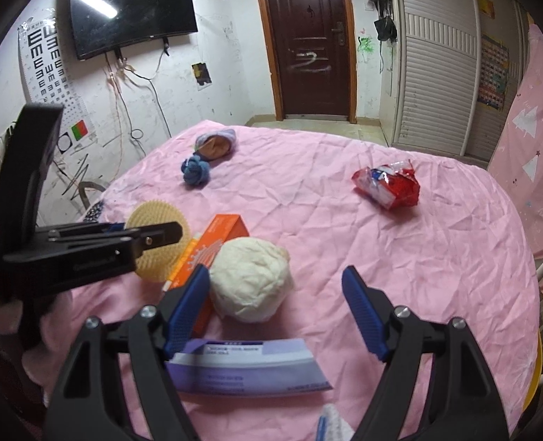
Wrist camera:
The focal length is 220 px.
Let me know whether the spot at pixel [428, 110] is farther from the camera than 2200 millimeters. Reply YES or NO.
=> NO
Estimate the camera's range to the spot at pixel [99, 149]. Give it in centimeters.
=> 72.6 centimeters
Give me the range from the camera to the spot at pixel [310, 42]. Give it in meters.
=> 1.593 meters
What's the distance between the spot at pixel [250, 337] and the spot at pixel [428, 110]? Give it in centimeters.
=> 191.7 centimeters
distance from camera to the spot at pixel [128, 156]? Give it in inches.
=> 36.0 inches
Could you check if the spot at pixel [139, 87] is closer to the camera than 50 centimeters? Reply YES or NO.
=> NO
